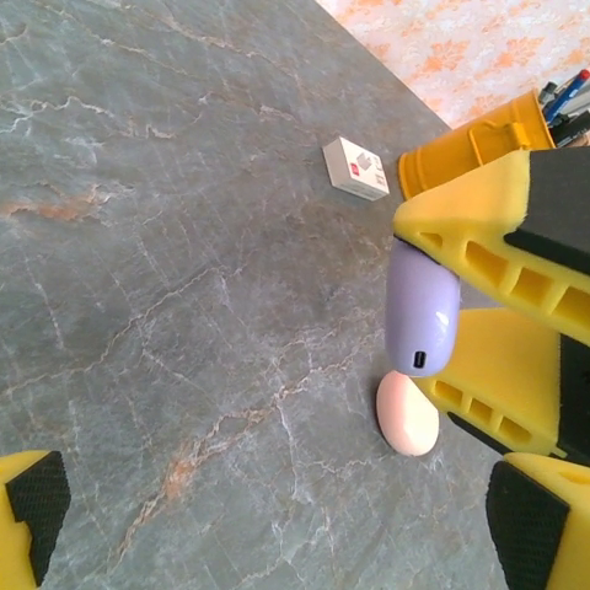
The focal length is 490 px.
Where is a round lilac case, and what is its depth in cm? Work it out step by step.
Location: (423, 291)
Edges: (419, 377), (425, 255)
Size in the image = √((425 − 419)² + (377 − 255)²) = 122 px
True size ≈ 3.7 cm
Depth = focal length × true size / size in the image = 490 × 3.7 / 122 = 14.9 cm
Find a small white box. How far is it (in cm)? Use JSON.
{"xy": [355, 169], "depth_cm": 31.8}
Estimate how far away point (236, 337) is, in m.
0.21
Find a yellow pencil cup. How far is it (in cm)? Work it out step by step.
Location: (514, 125)
Edges: (398, 170), (543, 119)
Size in the image = √((543 − 398)² + (170 − 119)²) = 154 px
True size ≈ 11.4 cm
Depth = focal length × true size / size in the image = 490 × 11.4 / 154 = 36.3 cm
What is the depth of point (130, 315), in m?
0.17
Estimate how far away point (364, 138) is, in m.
0.39
